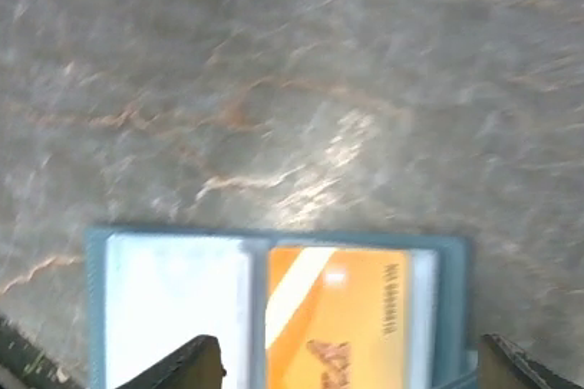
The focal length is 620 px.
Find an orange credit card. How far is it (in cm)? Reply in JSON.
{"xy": [337, 287], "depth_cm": 22.9}
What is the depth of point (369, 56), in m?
0.230
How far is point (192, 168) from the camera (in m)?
0.251
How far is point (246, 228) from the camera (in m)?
0.247
